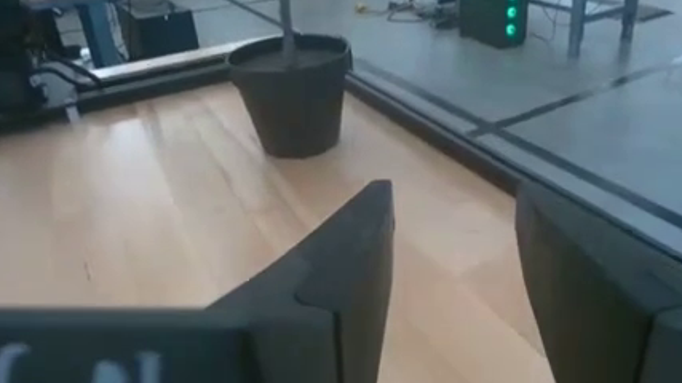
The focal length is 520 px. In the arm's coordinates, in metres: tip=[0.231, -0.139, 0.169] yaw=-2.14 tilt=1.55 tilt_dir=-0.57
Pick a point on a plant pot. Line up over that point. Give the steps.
Plant pot: pixel (291, 93)
Spot straight below the gripper: below the image
Error right in the image ≈ -0.117 m
Error up in the image ≈ 0.362 m
Image right, in the arm's axes = (cos(yaw), sin(yaw)) = (cos(-2.14), sin(-2.14)) = (-0.539, -0.842)
Image up, in the arm's axes = (-sin(yaw), cos(yaw)) = (0.842, -0.539)
Move = error right * image right + error up * image up = -0.117 * (-0.539, -0.842) + 0.362 * (0.842, -0.539) = (0.368, -0.097) m
Target = tip + move = (0.231, -0.139) + (0.368, -0.097) = (0.599, -0.236) m
Distance to move = sqrt(0.368^2 + (-0.097)^2) = 0.381 m
Lined up to begin with (within 0.02 m)? 0.381 >= 0.02, so no
